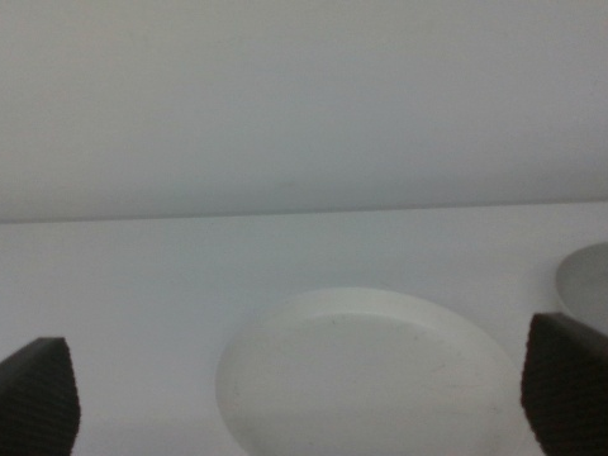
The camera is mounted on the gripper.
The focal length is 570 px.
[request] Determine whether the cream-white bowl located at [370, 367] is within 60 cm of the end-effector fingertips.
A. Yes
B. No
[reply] A
